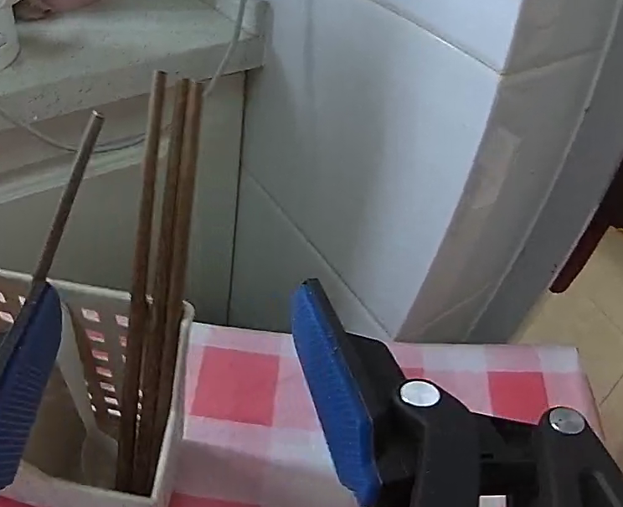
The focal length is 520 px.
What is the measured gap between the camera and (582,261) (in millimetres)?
707

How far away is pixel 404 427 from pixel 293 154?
0.524 meters

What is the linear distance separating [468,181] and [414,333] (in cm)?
22.4

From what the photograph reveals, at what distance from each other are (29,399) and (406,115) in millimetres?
383

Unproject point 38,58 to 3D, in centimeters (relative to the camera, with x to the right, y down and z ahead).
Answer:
(-27.8, -20.0, 45.1)

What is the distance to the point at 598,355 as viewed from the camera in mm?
1387

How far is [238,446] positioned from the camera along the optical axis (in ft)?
1.088

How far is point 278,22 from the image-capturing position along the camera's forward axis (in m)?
0.508

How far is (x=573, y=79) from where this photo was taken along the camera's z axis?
1.330ft

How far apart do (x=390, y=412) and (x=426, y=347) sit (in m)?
0.340

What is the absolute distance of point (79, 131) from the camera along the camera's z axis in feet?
1.617

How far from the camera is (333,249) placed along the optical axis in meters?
0.584

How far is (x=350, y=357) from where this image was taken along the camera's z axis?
0.098m

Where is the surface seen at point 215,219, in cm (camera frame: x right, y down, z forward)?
(-14.0, -5.0, 74.6)

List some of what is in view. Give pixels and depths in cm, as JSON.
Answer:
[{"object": "table", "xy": [259, 461], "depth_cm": 32.7}, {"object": "white perforated utensil holder", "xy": [159, 493], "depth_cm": 20.4}]

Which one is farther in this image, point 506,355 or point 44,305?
point 506,355

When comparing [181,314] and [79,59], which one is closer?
[181,314]

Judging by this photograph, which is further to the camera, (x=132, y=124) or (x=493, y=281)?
(x=493, y=281)
